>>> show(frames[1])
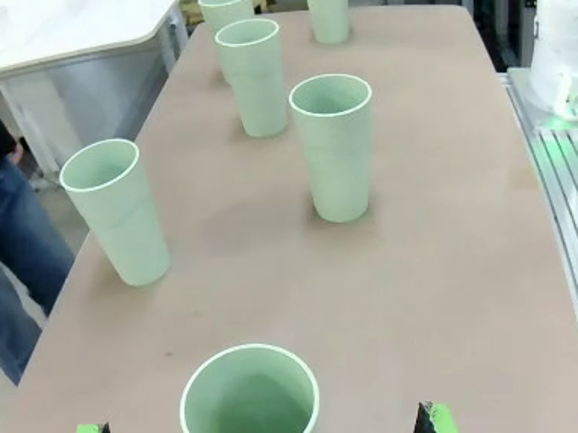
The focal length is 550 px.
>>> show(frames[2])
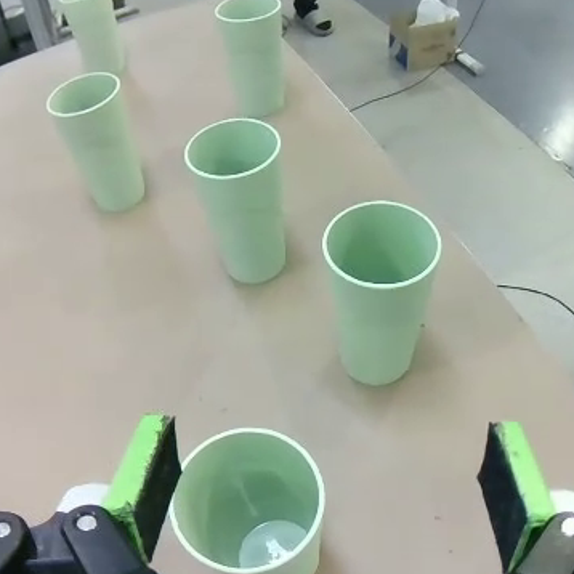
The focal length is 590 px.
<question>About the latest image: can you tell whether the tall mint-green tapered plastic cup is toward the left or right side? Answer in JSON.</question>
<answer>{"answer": "right"}</answer>
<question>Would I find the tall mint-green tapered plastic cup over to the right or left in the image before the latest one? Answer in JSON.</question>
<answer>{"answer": "left"}</answer>
